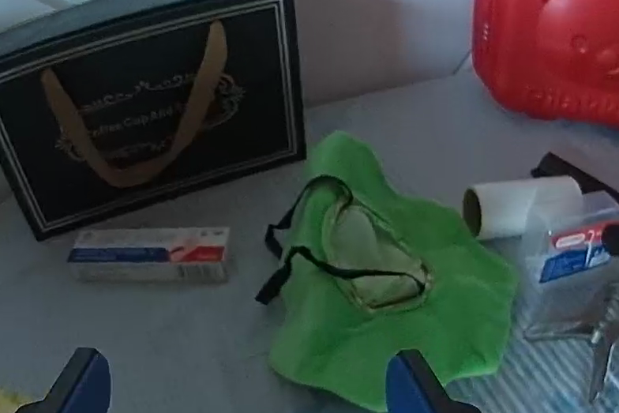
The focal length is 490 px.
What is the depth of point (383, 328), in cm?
28.9
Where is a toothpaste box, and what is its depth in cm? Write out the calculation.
Location: (103, 255)
Opposite edges: (148, 228), (148, 281)
Apparent span = 281 - 228 = 53 px
Physical span ≈ 4.4 cm
Depth = focal length × physical span / apparent span = 490 × 4.4 / 53 = 40.7 cm
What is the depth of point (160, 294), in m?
0.37
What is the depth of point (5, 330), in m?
0.36
